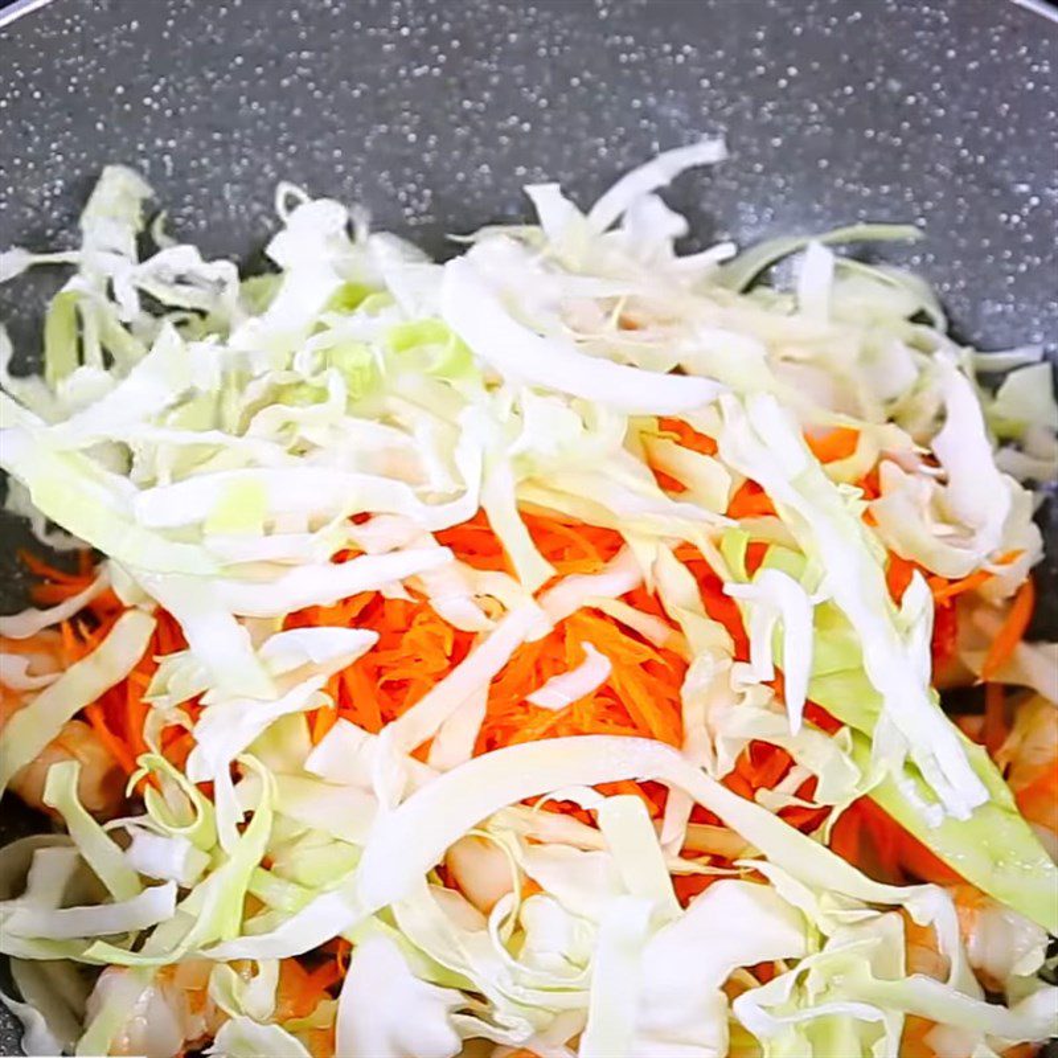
The maximum extent of the shredded carrot near (x=1011, y=631) is roughly 3 cm.
The real-world width of the shrimp near (x=980, y=940) is close to 2 cm.
The shrimp near (x=980, y=940) lies at roughly 59 cm from the camera.
The direct distance between the shrimp near (x=980, y=940) and the shredded carrot near (x=1011, y=631) works out to 9 cm.
